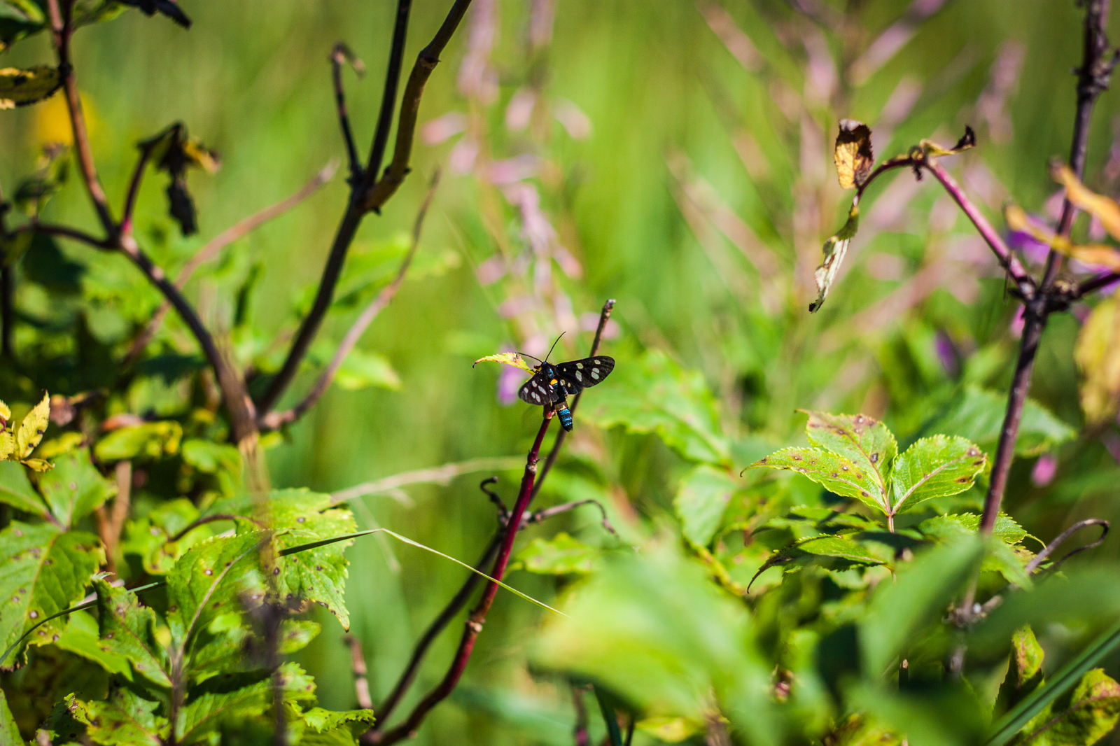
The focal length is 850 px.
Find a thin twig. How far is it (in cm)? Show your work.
Location: (477, 611)
Edge pixels: (393, 742), (551, 410)
Span in pixels = sqrt((551 - 393)**2 + (742 - 410)**2) = 368 px
Physical span ~ 12.7 cm
Distance from the camera = focal length * physical span / span in pixels = 850 * 12.7 / 368 = 29.3 cm
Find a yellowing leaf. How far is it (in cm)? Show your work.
Location: (834, 257)
Edge pixels: (810, 313), (858, 195)
Span in pixels = sqrt((858 - 810)**2 + (313 - 195)**2) = 127 px
Physical span ~ 3.8 cm
Distance from the camera = focal length * physical span / span in pixels = 850 * 3.8 / 127 = 25.4 cm
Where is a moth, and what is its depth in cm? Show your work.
Location: (563, 382)
Edge pixels: (522, 400), (614, 360)
Span in pixels = sqrt((614 - 522)**2 + (400 - 360)**2) = 100 px
Physical span ~ 3.5 cm
Distance from the camera = focal length * physical span / span in pixels = 850 * 3.5 / 100 = 29.8 cm
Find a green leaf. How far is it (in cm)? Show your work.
Location: (989, 423)
Edge pixels: (941, 413), (1075, 434)
Span in pixels = sqrt((1075 - 941)**2 + (434 - 413)**2) = 136 px
Physical span ~ 6.0 cm
Distance from the camera = focal length * physical span / span in pixels = 850 * 6.0 / 136 = 37.5 cm
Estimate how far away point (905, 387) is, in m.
0.523
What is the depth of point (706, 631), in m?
0.190
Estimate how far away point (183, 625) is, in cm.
26.3
